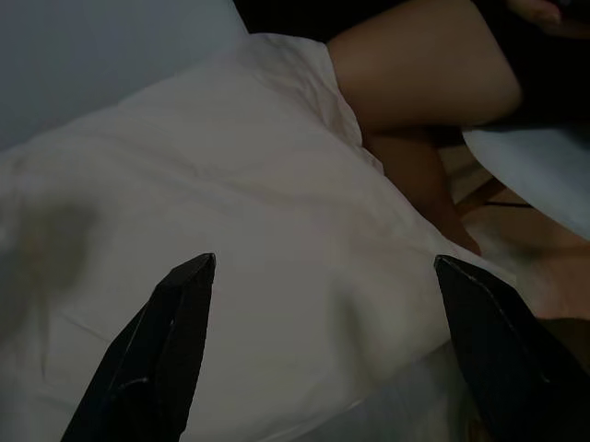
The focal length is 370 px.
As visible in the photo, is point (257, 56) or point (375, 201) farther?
point (257, 56)

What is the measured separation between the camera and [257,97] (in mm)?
366

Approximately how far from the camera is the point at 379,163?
0.34 meters

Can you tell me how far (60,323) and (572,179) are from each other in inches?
20.34

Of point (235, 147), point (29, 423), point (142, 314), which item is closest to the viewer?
point (142, 314)

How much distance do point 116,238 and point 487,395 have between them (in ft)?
0.95

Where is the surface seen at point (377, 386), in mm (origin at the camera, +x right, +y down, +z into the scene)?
(59, 120, 265)

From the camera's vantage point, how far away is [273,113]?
34.9cm

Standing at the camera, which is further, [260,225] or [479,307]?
[260,225]

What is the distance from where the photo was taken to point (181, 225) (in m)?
0.30

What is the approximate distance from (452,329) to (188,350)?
69mm

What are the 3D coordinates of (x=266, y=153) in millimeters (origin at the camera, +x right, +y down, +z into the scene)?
(-24, -54, 325)

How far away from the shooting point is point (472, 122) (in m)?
0.44

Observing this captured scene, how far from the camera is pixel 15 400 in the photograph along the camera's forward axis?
0.26 metres

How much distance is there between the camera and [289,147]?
0.33 meters

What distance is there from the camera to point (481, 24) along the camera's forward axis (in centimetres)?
39.3

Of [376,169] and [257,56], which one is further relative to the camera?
[257,56]

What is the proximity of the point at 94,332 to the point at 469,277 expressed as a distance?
0.890 feet

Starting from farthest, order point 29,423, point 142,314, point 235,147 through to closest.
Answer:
point 235,147, point 29,423, point 142,314

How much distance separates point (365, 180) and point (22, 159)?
1.105ft

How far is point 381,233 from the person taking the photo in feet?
0.94

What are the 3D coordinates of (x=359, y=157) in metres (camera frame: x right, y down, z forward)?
(0.055, -0.050, 0.318)

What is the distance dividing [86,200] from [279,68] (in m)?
0.23
